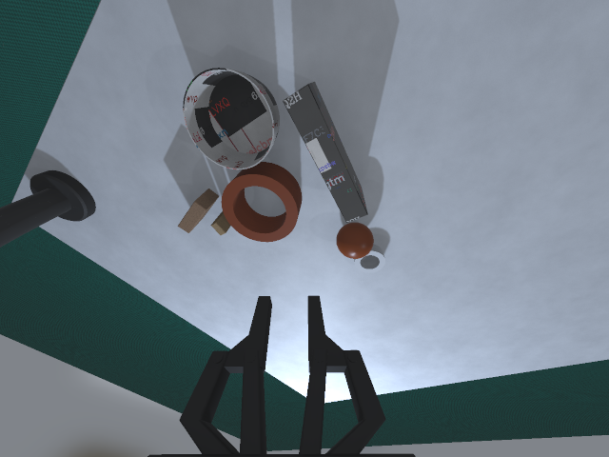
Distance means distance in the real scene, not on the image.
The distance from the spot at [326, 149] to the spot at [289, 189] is 8.7 cm.
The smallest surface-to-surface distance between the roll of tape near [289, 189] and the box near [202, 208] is 2.6 cm.
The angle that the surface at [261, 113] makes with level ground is 0°.
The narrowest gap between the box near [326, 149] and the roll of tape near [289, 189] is 5.3 cm.
